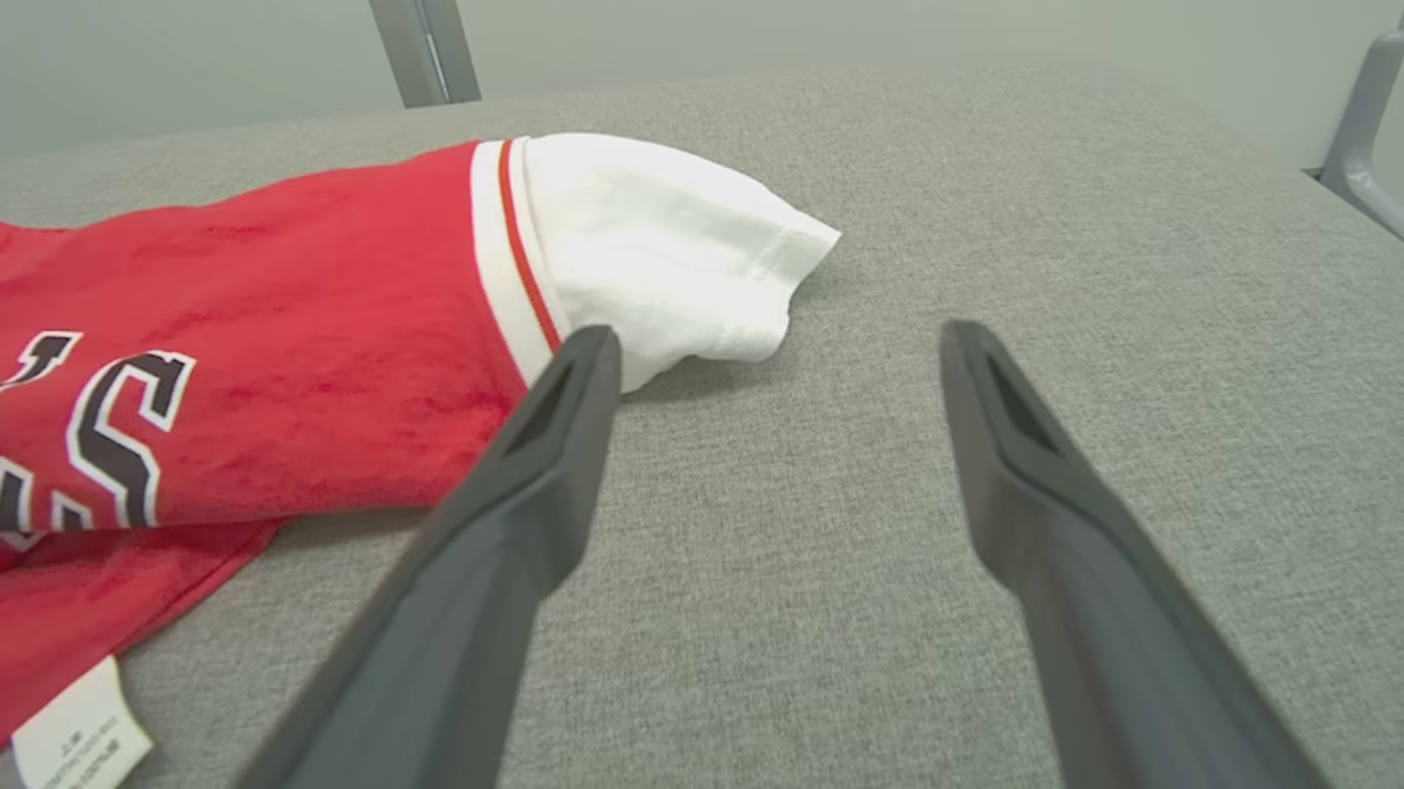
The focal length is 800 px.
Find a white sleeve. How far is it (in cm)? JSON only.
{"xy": [680, 250], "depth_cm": 25.9}
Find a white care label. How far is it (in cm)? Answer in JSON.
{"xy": [79, 744], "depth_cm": 17.3}
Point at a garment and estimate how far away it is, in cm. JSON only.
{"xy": [36, 413], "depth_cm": 19.0}
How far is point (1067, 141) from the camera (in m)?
0.390
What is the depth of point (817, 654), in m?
0.187
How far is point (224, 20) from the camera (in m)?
0.701
